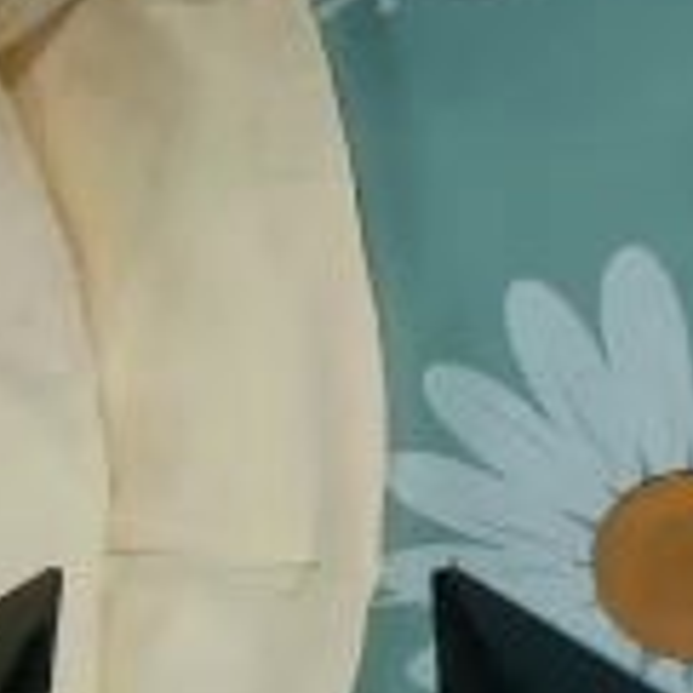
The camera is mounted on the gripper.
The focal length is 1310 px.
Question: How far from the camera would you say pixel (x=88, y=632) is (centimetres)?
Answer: 27.9

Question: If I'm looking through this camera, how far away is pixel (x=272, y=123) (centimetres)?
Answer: 24.6

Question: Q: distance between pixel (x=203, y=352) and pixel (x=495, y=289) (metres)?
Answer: 0.060

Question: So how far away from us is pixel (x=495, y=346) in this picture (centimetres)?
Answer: 24.5

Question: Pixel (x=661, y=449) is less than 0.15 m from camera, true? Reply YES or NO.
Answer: NO

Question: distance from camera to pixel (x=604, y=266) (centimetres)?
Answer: 23.7

